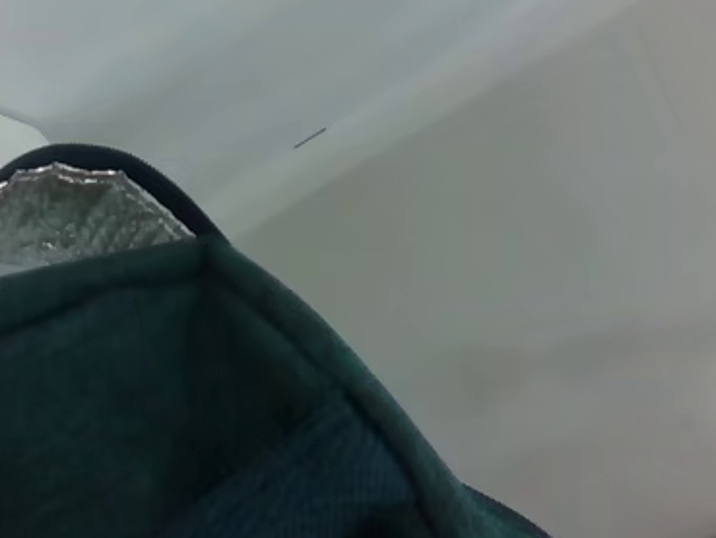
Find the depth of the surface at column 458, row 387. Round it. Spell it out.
One hundred forty-five centimetres.

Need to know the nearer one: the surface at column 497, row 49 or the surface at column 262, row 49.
The surface at column 262, row 49.

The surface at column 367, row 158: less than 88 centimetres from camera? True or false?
False.

